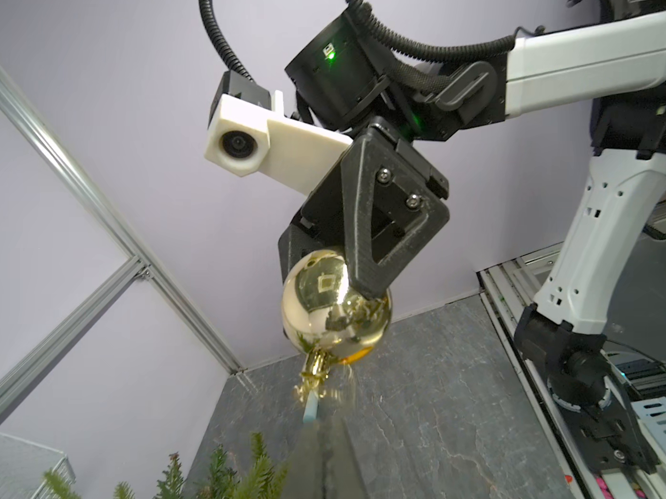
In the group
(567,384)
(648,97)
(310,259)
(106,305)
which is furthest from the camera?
(106,305)

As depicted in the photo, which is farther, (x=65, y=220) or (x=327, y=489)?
(x=65, y=220)

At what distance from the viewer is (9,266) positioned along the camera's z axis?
0.55 m

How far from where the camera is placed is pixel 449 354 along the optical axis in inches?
24.77

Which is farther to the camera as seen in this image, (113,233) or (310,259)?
(113,233)

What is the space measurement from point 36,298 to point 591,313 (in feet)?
2.83

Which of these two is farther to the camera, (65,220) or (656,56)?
(65,220)

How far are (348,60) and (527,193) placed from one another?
0.60 metres

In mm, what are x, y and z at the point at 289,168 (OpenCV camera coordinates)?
(-26, -45, 191)

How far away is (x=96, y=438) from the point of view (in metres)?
0.58

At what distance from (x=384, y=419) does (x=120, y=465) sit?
1.710ft

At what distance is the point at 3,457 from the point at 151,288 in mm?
434

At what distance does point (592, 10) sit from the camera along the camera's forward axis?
531mm

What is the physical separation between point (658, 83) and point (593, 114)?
0.170 feet

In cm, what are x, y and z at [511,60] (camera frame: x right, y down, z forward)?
(13.4, -13.3, 25.2)

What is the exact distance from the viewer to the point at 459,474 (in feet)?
1.51

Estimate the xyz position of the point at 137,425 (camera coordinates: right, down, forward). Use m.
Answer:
(-0.417, 0.352, 0.658)

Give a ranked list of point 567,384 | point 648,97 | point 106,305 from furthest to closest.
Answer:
point 106,305, point 567,384, point 648,97

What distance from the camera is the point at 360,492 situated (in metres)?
0.07

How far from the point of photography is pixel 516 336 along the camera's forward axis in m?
0.46

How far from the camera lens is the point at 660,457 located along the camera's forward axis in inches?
15.29

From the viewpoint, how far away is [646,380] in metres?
0.45

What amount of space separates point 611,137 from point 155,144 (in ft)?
2.45
